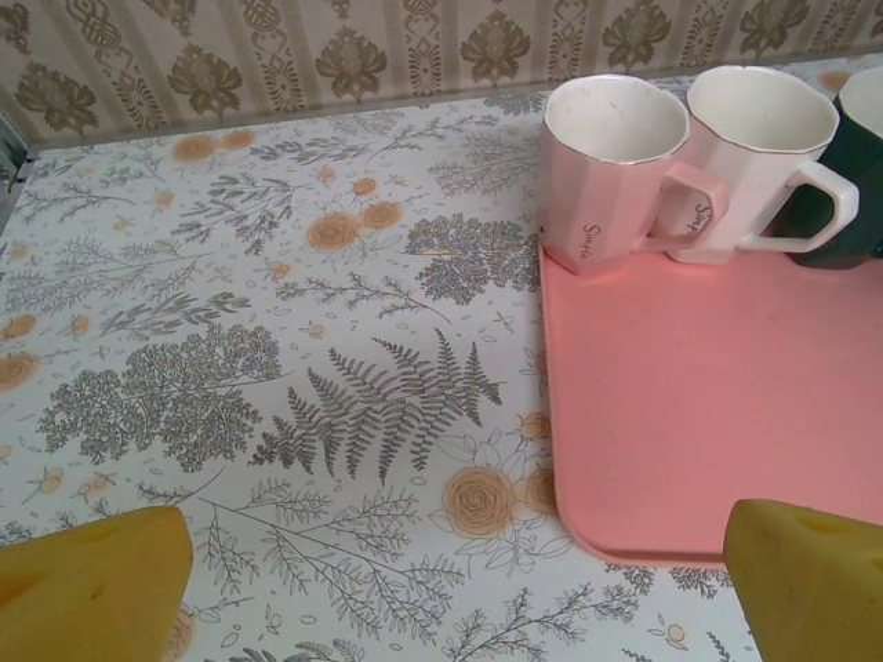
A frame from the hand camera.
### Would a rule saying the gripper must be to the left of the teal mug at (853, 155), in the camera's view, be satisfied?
yes

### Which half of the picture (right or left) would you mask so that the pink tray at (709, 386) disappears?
right

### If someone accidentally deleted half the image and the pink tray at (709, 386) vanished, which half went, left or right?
right

